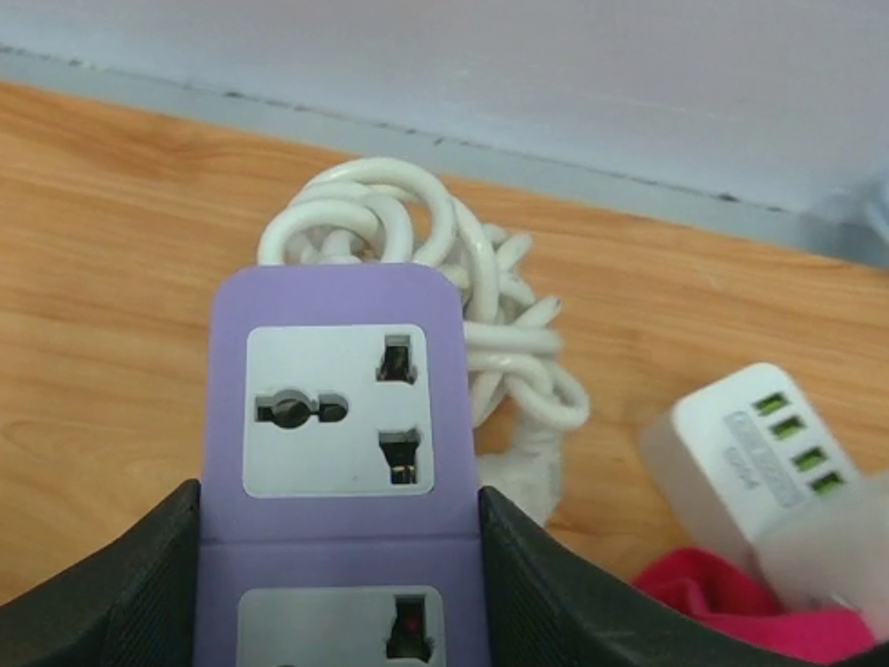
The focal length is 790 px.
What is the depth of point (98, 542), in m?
0.27
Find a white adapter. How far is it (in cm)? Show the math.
Pixel: (746, 459)
Opposite edges: (677, 513), (816, 415)
Apparent size = sqrt((816 - 677)**2 + (513 - 415)**2) = 170 px
Real size ~ 5.6 cm
Depth = focal length * real size / apparent size = 790 * 5.6 / 170 = 26.0 cm
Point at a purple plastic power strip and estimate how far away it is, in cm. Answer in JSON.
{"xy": [282, 541], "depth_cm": 13.5}
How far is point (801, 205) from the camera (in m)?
0.34
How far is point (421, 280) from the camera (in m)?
0.15
